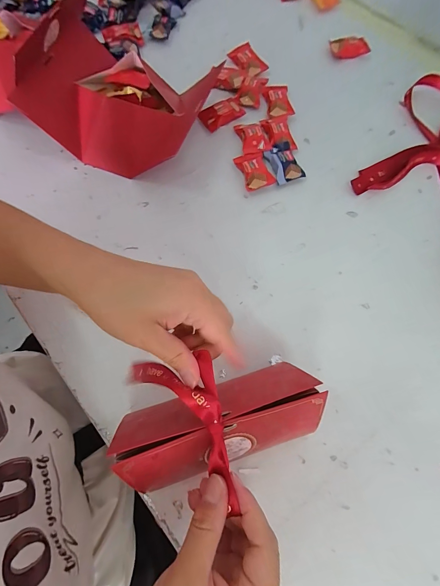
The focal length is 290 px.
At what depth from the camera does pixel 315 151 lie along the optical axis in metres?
0.405

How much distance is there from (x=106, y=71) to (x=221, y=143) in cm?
16.1

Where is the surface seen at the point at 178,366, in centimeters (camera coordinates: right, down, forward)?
(-2.8, 5.1, 19.6)

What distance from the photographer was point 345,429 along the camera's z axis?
275mm

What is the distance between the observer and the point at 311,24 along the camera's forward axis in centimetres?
48.3

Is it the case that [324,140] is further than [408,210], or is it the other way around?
[324,140]

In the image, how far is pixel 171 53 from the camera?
1.524 feet

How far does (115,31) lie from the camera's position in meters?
0.448

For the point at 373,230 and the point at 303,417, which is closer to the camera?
the point at 303,417

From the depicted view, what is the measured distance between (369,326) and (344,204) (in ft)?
0.512

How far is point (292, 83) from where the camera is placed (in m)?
0.457

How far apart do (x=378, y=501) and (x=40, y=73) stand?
579 millimetres

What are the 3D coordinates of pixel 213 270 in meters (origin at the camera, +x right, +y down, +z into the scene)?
(-0.008, -0.023, 0.334)

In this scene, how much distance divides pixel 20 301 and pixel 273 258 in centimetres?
28.4

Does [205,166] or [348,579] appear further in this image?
[205,166]

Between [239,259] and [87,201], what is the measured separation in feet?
0.665

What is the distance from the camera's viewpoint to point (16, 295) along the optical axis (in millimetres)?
311

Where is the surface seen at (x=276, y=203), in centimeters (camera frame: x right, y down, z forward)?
(7.0, -10.8, 36.8)

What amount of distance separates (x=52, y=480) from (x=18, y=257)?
0.613 feet

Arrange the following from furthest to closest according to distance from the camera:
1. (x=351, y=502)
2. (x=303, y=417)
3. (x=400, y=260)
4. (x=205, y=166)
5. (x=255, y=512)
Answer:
(x=205, y=166) > (x=400, y=260) > (x=351, y=502) > (x=303, y=417) > (x=255, y=512)

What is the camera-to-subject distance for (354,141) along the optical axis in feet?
1.349

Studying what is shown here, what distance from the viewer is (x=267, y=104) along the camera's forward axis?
416 millimetres

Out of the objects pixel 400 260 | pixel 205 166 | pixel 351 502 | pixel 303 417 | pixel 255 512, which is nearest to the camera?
pixel 255 512
